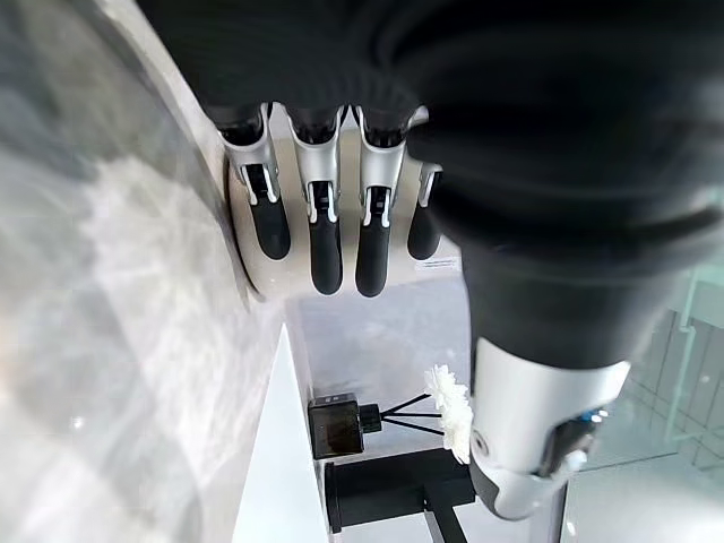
Prompt: Camera-to-point at (274, 282) range?
Response: About 16.4 cm

Prompt: Camera-to-point at (481, 399) range?
Response: About 9.2 cm

Prompt: Camera-to-point at (304, 102) range?
Response: About 7.4 cm

Prompt: Camera-to-point at (576, 360) range?
Response: About 6.9 cm

